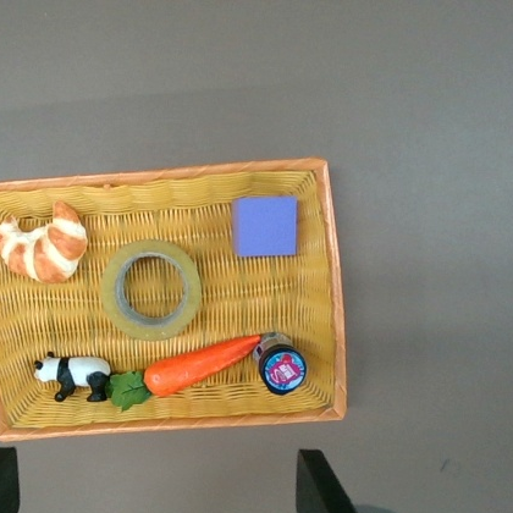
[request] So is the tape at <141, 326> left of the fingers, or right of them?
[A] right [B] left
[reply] [B]
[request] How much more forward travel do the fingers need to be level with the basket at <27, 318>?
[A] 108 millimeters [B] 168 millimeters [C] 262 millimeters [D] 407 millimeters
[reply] [D]
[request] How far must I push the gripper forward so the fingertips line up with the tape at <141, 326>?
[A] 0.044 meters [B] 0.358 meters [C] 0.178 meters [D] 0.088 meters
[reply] [B]
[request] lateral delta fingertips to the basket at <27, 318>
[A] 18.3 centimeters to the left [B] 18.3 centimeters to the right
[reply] [A]
